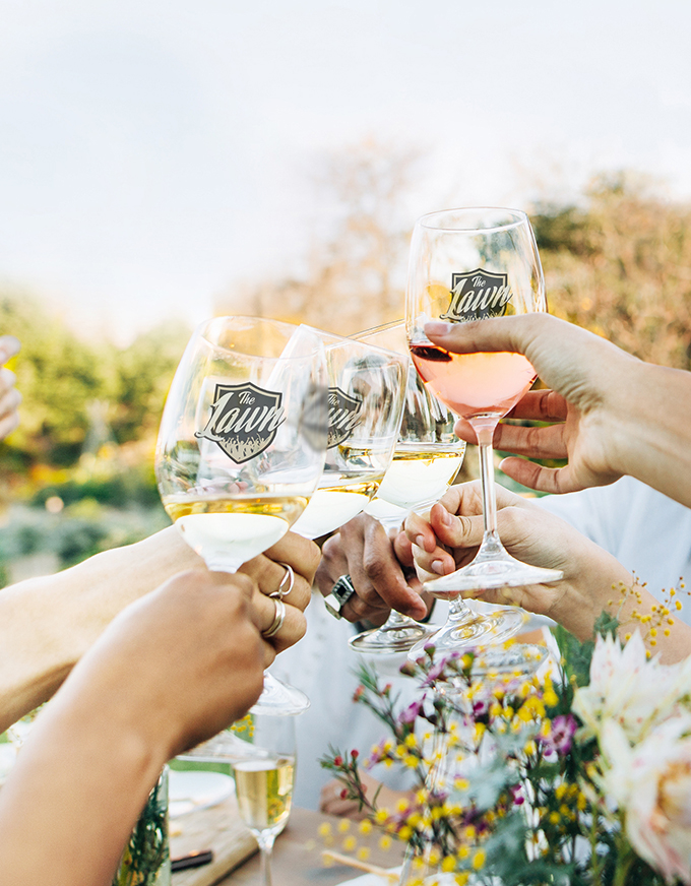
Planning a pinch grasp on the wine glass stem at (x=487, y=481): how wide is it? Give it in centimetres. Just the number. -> 0.7
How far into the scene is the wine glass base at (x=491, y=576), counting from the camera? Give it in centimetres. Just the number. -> 58.7
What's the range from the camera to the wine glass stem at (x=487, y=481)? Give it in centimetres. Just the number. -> 63.8
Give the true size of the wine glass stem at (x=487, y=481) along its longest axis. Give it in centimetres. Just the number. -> 7.8
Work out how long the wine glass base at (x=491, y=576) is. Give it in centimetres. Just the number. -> 7.2
